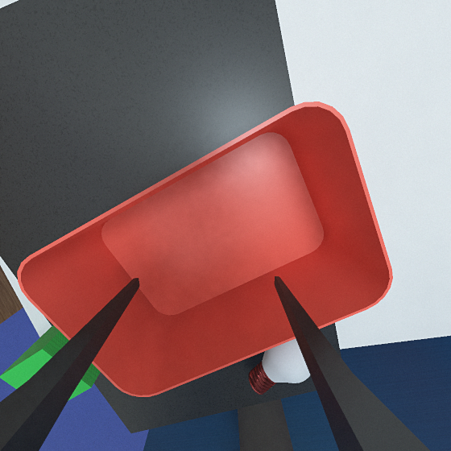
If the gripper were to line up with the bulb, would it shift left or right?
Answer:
right
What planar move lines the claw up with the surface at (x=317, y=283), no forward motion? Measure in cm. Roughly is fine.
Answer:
9 right, 3 down
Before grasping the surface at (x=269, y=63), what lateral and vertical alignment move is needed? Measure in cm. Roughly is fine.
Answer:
5 right, 15 up
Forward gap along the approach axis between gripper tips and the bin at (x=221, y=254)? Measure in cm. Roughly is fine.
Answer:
8
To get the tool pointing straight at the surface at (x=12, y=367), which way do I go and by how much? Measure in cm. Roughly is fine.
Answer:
18 left, 11 down
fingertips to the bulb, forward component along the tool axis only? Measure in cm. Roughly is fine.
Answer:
4
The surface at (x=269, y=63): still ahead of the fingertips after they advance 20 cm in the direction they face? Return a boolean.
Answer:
false
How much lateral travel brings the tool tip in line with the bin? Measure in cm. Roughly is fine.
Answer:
1 right
